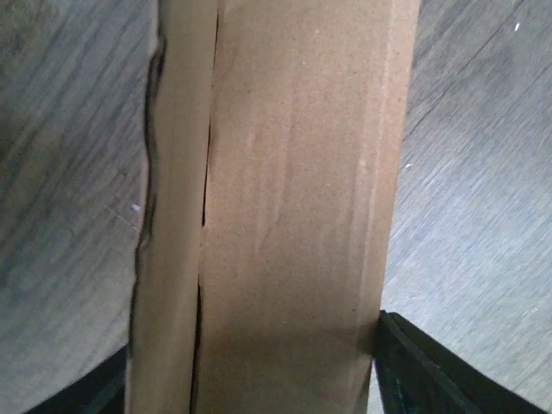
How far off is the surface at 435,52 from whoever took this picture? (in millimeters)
167 millimeters
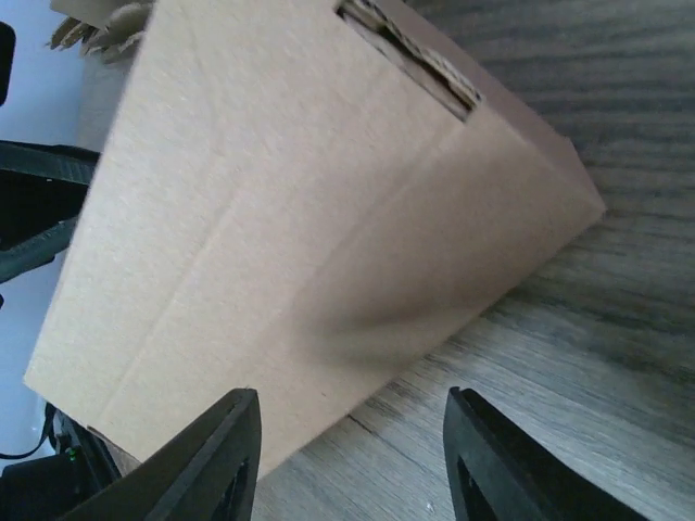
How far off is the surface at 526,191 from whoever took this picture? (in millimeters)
85 millimeters
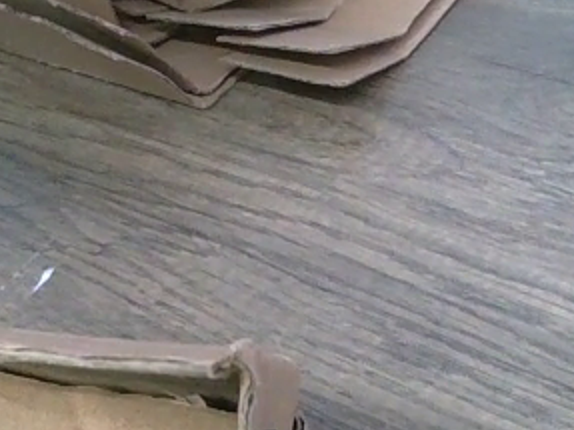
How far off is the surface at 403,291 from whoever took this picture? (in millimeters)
247 millimeters
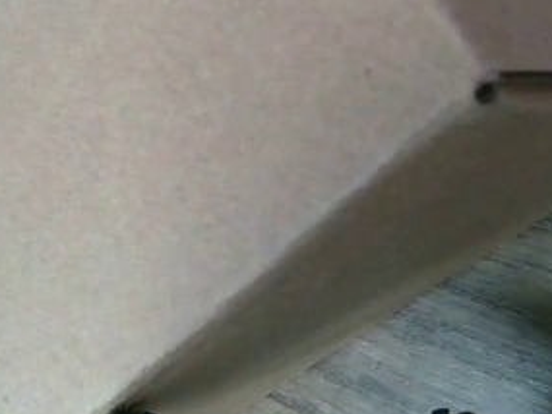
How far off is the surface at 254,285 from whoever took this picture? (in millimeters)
71 millimeters
